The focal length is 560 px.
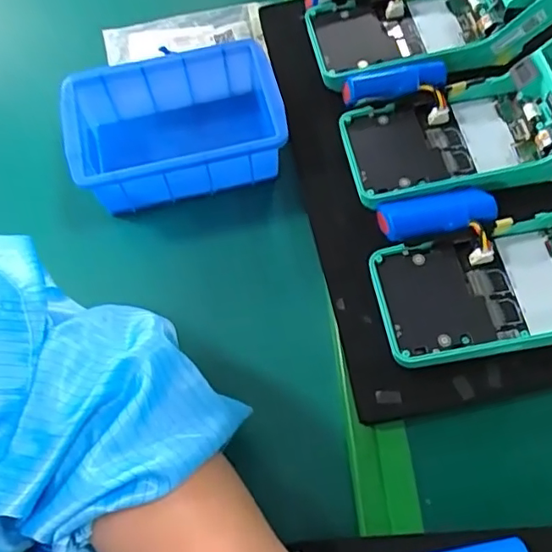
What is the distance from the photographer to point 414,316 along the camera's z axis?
0.329 metres

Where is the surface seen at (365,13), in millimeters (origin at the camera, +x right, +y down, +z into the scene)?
(66, -194, 418)

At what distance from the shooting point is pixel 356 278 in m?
0.354

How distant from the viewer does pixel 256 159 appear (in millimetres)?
382

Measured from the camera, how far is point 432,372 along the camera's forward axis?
0.329 metres

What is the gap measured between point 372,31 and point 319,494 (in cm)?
32.1

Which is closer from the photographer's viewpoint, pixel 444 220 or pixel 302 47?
pixel 444 220

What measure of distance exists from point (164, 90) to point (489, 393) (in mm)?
302

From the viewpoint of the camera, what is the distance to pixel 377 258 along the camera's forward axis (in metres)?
0.344

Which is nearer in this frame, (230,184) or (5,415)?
(5,415)

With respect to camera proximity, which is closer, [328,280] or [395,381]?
[395,381]

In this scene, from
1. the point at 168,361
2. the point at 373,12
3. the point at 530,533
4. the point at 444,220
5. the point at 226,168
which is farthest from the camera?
the point at 373,12

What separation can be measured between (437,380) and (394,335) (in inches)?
1.46

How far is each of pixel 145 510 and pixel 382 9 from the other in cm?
37.2

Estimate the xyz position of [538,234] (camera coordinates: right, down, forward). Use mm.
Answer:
(164, -26, 351)

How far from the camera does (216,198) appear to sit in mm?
411

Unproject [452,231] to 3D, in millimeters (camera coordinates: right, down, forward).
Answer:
(107, -27, 340)

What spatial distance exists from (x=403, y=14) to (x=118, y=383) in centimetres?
33.5

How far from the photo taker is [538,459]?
0.315m

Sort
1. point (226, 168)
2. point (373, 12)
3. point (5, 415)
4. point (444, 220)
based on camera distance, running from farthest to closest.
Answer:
point (373, 12) > point (226, 168) > point (444, 220) > point (5, 415)

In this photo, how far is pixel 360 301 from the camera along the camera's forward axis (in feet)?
1.135

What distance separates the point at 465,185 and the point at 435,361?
0.117m

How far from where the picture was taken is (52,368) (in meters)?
0.261
